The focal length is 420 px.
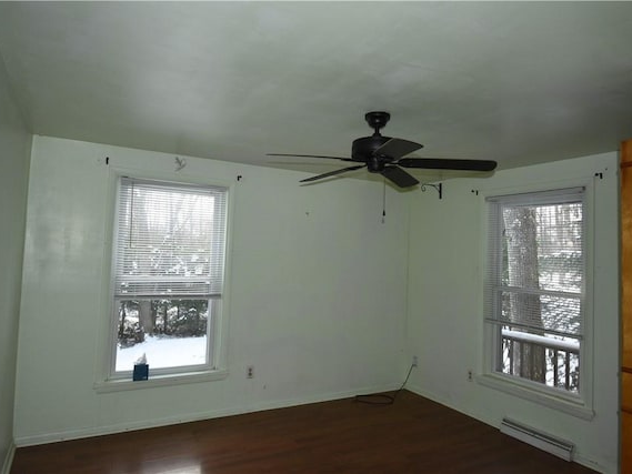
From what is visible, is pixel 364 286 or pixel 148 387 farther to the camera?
pixel 364 286

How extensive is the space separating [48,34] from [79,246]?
6.91 feet

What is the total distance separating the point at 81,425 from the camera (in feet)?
11.2

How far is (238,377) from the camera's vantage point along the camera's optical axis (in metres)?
4.06

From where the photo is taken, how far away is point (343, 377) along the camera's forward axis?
15.2ft

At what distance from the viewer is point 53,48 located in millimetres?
1852

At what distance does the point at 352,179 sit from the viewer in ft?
15.6

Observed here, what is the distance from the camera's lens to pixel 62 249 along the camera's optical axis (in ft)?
11.1

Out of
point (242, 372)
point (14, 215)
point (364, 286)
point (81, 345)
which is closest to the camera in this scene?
point (14, 215)

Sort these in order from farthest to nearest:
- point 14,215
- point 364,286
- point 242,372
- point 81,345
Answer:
point 364,286 > point 242,372 > point 81,345 > point 14,215

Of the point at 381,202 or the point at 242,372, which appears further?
the point at 381,202

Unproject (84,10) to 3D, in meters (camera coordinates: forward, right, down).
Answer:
(1.54, -0.85, -0.84)

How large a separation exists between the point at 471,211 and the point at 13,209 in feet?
12.9

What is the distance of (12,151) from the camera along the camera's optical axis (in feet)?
7.97

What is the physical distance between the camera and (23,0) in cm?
149

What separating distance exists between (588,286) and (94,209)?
4.10 meters

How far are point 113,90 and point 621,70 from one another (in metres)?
2.57

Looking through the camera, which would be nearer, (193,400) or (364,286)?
(193,400)

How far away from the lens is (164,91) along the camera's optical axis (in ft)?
7.62

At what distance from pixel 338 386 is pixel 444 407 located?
44.9 inches

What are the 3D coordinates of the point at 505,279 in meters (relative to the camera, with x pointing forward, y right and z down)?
(4.08, 1.85, 0.41)

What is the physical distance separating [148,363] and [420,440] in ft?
8.16

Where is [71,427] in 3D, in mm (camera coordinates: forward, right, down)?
(3381, -1980, 1548)
